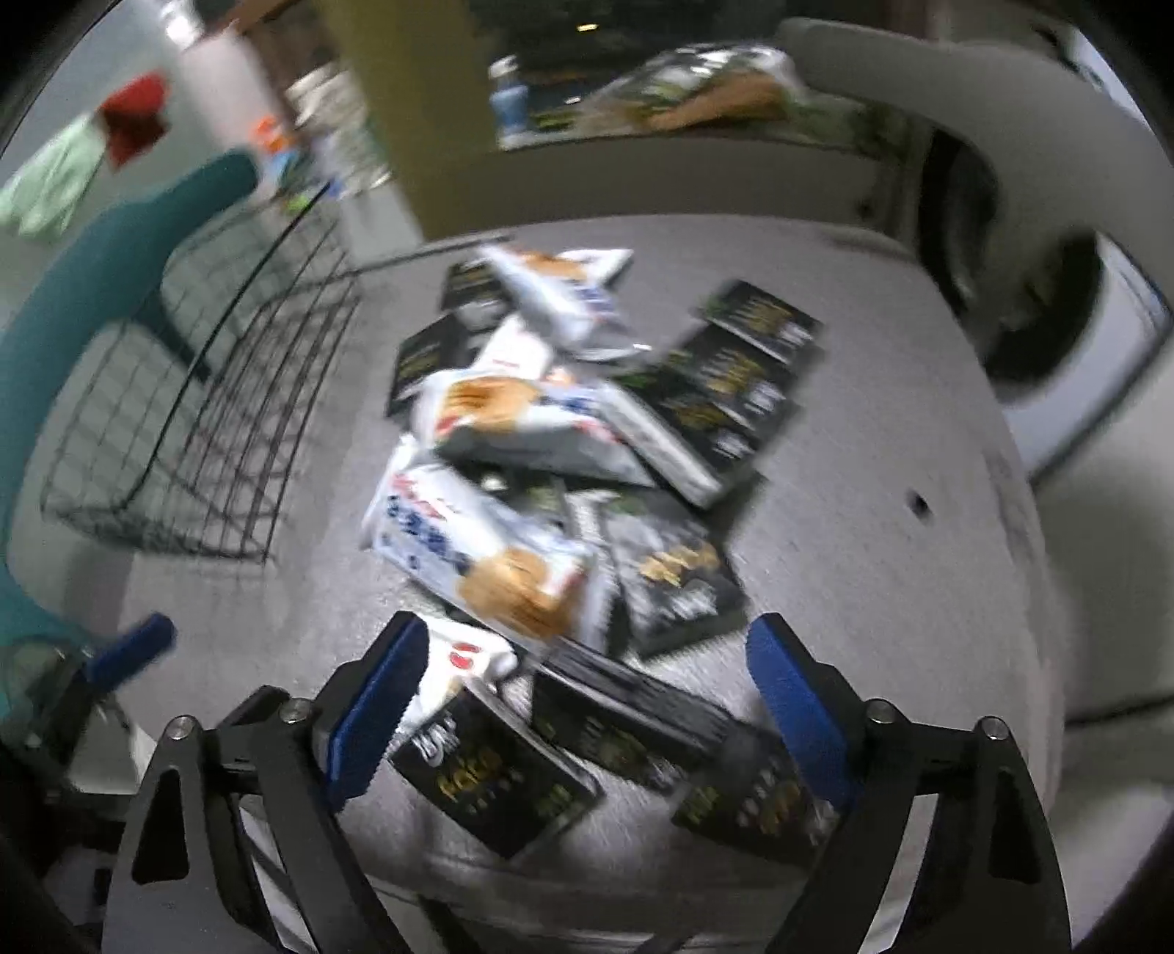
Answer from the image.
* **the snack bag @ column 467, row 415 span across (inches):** 1.6
